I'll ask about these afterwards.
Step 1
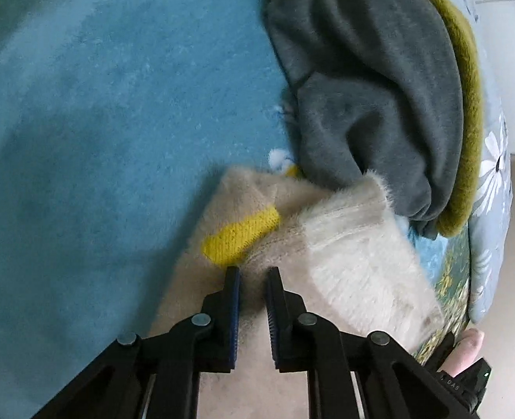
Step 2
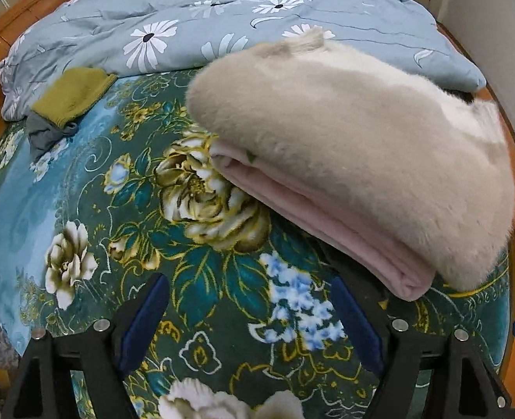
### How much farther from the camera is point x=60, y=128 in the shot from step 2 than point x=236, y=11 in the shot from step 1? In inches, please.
13.7 in

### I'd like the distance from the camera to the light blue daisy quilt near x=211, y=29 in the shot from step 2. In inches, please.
17.3 in

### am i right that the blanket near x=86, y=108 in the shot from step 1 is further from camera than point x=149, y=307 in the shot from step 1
No

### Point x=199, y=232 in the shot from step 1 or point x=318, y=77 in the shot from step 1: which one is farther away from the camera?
Point x=318, y=77 in the shot from step 1

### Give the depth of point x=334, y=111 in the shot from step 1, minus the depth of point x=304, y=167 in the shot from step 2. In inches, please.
-1.2 in

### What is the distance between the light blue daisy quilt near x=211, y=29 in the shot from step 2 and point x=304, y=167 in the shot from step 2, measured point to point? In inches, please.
19.3 in

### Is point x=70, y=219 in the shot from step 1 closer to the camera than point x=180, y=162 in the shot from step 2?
Yes

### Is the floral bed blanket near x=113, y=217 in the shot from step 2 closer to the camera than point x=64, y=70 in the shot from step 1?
No

